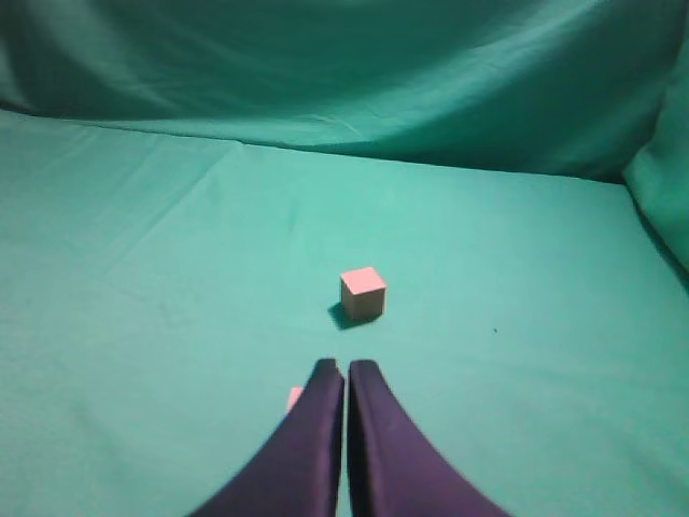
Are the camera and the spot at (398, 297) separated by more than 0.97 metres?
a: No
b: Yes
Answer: a
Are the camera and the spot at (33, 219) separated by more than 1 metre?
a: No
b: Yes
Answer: a
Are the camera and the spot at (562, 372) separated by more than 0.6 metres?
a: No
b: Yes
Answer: a
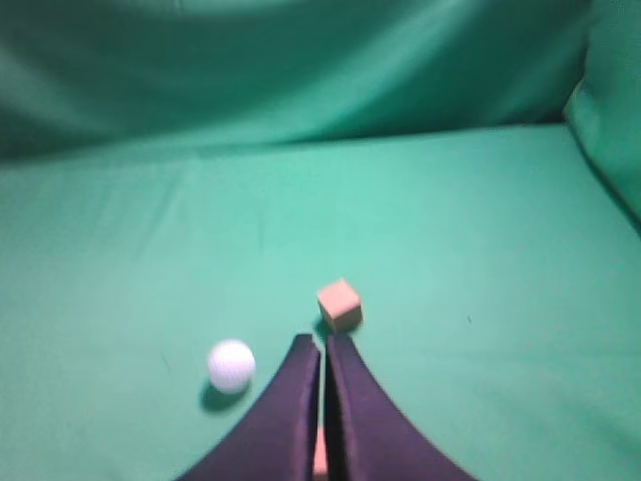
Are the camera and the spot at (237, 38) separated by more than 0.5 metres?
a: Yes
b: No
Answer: a
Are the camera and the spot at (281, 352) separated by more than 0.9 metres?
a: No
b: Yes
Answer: a
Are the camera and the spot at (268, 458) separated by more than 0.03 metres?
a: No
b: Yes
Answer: b
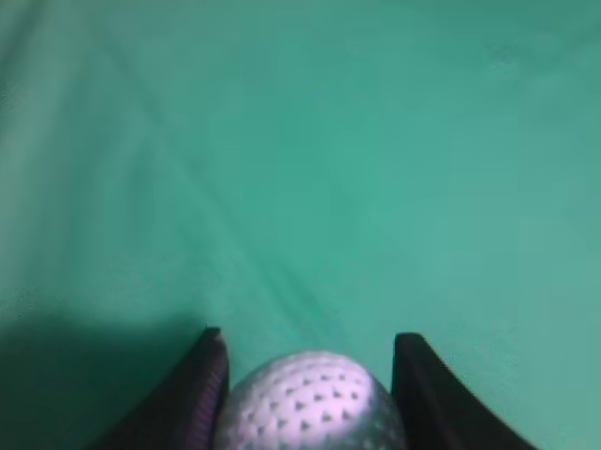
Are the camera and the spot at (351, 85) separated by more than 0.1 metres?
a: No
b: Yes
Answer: b
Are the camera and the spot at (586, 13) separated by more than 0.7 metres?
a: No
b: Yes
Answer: a
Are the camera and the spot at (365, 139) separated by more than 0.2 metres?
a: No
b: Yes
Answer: b
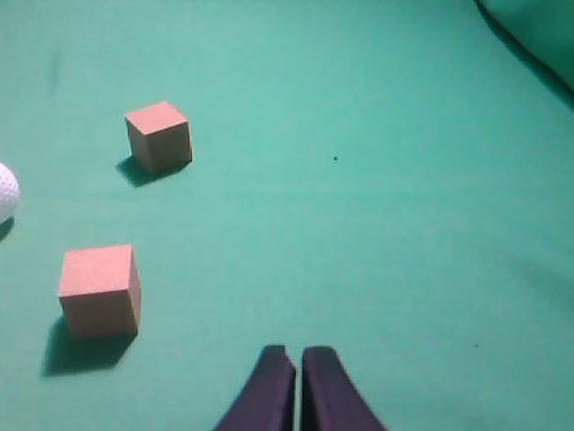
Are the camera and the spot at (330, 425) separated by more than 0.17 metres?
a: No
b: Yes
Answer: a
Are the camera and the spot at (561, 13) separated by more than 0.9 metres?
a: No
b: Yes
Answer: a
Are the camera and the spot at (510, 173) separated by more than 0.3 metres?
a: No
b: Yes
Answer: b
